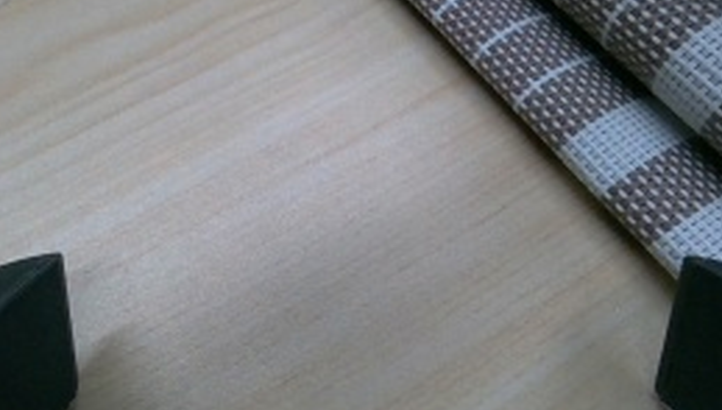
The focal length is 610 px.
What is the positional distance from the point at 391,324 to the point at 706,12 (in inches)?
2.91

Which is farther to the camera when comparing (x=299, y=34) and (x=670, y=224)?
(x=299, y=34)

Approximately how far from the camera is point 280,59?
129 millimetres

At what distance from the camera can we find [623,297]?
10.8 cm

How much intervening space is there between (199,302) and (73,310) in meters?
0.021

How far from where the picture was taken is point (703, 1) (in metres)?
0.108

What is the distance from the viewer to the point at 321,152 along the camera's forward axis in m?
0.118

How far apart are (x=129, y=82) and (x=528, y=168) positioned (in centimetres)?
8.2

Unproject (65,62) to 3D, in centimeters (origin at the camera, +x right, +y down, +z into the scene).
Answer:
(-6.3, -3.0, 12.5)

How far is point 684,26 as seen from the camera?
0.107 metres

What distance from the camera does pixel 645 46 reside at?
11.1cm

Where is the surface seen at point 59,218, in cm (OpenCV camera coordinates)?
(-5.5, 0.3, 10.7)

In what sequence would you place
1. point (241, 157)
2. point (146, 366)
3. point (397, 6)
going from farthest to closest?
1. point (397, 6)
2. point (241, 157)
3. point (146, 366)

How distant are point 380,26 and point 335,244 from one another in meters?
0.054

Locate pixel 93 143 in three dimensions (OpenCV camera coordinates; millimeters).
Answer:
(-53, -12, 115)

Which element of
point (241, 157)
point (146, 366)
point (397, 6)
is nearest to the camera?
point (146, 366)

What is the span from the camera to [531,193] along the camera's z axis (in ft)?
0.386

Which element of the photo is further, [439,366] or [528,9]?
[528,9]

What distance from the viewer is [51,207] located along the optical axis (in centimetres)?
10.8

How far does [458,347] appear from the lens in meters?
0.101

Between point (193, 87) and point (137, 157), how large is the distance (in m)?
0.020

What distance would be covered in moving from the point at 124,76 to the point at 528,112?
0.082m
